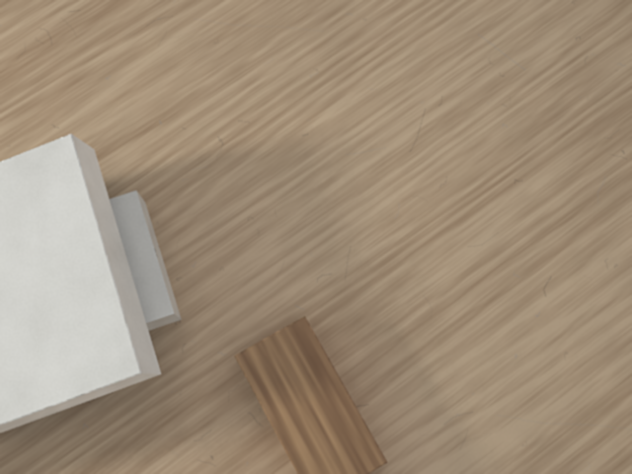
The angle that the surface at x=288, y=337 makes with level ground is 0°.
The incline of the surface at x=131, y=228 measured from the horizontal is 0°.
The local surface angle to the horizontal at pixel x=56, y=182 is 9°.
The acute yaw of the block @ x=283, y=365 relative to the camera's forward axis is 30°.
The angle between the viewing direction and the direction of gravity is 13°.
